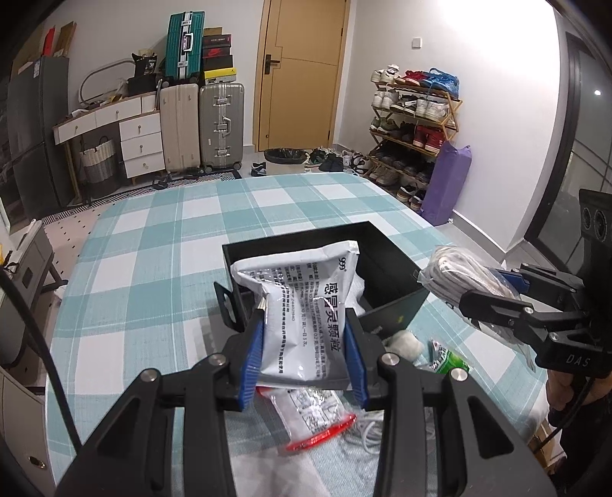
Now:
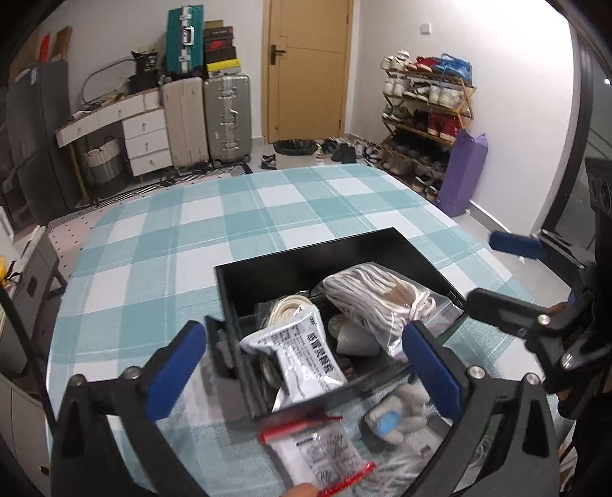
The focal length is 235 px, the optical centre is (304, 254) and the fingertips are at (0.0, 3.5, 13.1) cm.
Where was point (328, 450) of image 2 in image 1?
[316, 398]
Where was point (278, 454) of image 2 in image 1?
[272, 400]
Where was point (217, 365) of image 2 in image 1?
[225, 317]
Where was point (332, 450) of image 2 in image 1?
[319, 398]
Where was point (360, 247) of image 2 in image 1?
[337, 234]
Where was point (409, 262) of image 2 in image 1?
[381, 249]
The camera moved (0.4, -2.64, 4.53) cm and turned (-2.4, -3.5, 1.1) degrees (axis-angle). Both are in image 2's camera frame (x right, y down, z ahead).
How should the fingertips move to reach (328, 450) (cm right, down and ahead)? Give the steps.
Match in image 1: (316, 398)
Lens distortion: too large to triangulate
Estimated depth ≈ 11.5 cm
Right of the camera ≈ 1.6 cm
Down from the camera ≈ 13.0 cm
Offset = (right, down, depth) − fingertips = (1.6, 13.0, 11.5) − (0.0, 3.5, 13.1) = (1.6, 9.5, -1.6) cm
Between the fingers? no
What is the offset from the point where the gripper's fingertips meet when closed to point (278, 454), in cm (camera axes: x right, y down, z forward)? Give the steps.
Match in image 1: (272, 400)
Lens distortion: too large to triangulate
Estimated depth ≈ 11.2 cm
Right of the camera ≈ -1.8 cm
Down from the camera ≈ 13.1 cm
Offset = (right, down, depth) − fingertips = (-1.8, 13.1, 11.2) − (0.0, 3.5, 13.1) = (-1.8, 9.6, -1.9) cm
Between the fingers? no
